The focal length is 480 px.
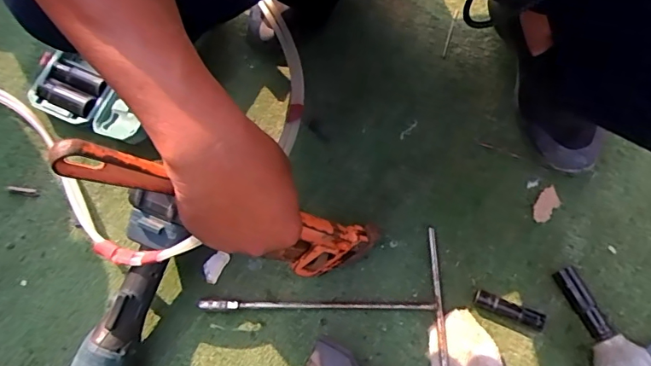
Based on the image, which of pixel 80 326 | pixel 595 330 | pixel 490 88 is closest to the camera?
pixel 595 330

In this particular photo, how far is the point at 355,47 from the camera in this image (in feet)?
2.284

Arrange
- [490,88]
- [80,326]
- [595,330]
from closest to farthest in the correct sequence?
[595,330], [80,326], [490,88]

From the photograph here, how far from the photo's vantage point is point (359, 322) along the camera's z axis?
1.863ft

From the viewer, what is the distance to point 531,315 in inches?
21.10

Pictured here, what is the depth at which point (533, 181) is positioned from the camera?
0.605 metres

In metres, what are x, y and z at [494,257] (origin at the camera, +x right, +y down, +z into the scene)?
(0.203, 0.089, 0.580)

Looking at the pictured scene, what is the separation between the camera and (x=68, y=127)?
2.157 feet

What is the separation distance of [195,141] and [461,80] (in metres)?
0.476

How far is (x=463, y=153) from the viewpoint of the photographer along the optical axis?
62.4 centimetres

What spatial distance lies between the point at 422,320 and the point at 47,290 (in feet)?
1.561

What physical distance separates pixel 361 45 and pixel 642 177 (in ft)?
1.331

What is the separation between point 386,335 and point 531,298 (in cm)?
17.4

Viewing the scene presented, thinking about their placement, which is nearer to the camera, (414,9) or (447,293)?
(447,293)

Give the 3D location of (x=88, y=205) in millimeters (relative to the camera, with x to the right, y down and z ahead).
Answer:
(-316, 29, 639)

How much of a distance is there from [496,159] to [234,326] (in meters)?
0.387

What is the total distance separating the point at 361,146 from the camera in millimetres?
639

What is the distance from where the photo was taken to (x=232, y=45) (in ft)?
2.270

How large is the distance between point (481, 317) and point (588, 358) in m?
0.119

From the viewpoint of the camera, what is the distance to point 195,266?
1.979 feet

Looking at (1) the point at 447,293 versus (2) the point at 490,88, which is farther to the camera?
(2) the point at 490,88

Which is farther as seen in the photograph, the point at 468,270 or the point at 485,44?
the point at 485,44

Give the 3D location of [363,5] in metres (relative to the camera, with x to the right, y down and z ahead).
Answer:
(0.057, -0.268, 0.723)
